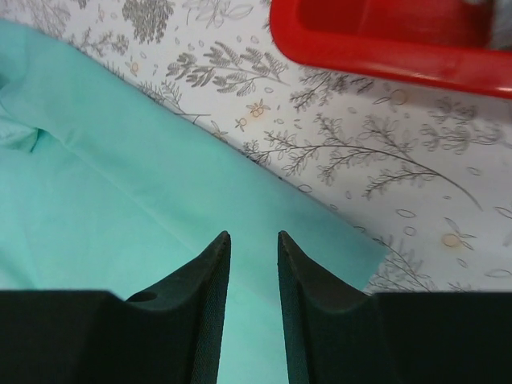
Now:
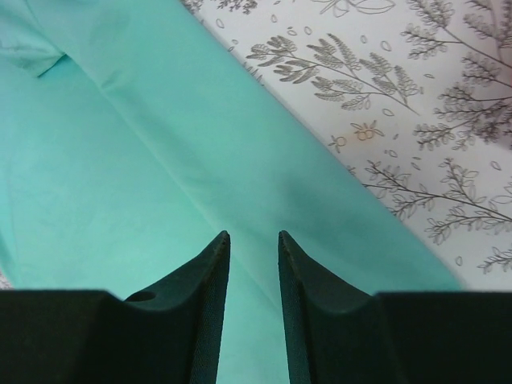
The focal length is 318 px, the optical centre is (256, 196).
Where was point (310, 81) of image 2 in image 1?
[211, 81]
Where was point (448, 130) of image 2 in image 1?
[312, 92]
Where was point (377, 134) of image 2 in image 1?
[266, 109]
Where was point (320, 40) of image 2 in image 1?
[210, 48]
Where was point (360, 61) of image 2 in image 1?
[240, 56]
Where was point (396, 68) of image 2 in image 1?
[265, 54]
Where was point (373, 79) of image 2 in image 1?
[252, 67]
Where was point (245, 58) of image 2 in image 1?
[165, 76]
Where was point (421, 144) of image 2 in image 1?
[297, 108]
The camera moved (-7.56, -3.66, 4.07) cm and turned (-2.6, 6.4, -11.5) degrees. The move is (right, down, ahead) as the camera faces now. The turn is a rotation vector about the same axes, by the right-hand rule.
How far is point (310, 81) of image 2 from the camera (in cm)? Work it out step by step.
Match in image 1: (211, 81)
Lens distortion: small
Without the rotation = (211, 81) rotated by (2.6, -6.4, 11.5) degrees = (200, 52)
Disparity in x = 200 − 310 = -110 px
Pixels from centre = 200 − 256 = -56 px
Depth = (focal length × move right − pixels from centre × move ahead) ÷ disparity = (318 × (-7.56) − (-56) × 4.07) ÷ (-110) = (-2404.08 − (-227.92)) ÷ (-110) = -2176.16 ÷ (-110) = 19.8 cm
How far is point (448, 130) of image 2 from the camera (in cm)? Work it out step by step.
Match in image 1: (312, 92)
Lens distortion: small
Without the rotation = (312, 92) rotated by (2.6, -6.4, 11.5) degrees = (298, 88)
Disparity in x = 298 − 448 = -150 px
Pixels from centre = 298 − 256 = 42 px
Depth = (focal length × move right − pixels from centre × move ahead) ÷ disparity = (318 × (-7.56) − 42 × 4.07) ÷ (-150) = (-2404.08 − 170.94) ÷ (-150) = -2575.02 ÷ (-150) = 17.2 cm
